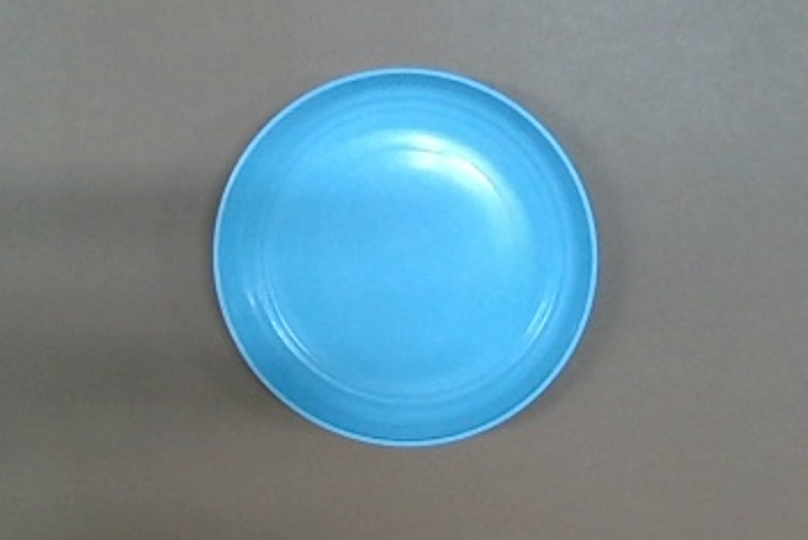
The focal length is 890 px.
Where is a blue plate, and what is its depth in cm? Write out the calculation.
Position in the image: (407, 240)
Edge pixels: (214, 257), (595, 257)
Apparent span = 595 - 214 = 381 px
Real span ≈ 19.6 cm
Distance = focal length × real span / apparent span = 890 × 19.6 / 381 = 45.8 cm
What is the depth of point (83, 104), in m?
0.465
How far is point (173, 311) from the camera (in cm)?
48.7
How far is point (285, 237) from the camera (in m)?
0.470
